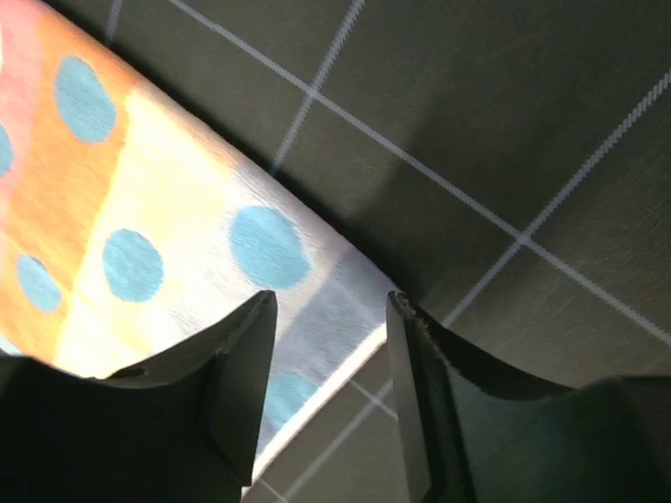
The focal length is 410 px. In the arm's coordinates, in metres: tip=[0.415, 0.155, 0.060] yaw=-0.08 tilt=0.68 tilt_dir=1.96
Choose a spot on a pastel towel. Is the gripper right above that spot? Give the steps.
Pastel towel: at (143, 230)
Spot straight below the gripper: (360, 270)
Offset right in the picture ≈ -0.123 m
Offset up in the picture ≈ 0.008 m
Picture right, in the arm's axes = (cos(yaw), sin(yaw)) = (cos(-0.08), sin(-0.08)) = (0.997, -0.080)
Picture up, in the arm's axes = (-sin(yaw), cos(yaw)) = (0.080, 0.997)
Move = offset right · picture right + offset up · picture up = -0.123 · (0.997, -0.080) + 0.008 · (0.080, 0.997) = (-0.122, 0.018) m
Goal = tip + move = (0.415, 0.155) + (-0.122, 0.018) = (0.293, 0.173) m
Distance to move = √((-0.122)² + 0.018²) = 0.123 m
Lined up (within 0.02 m)? 0.123 ≥ 0.02, so no
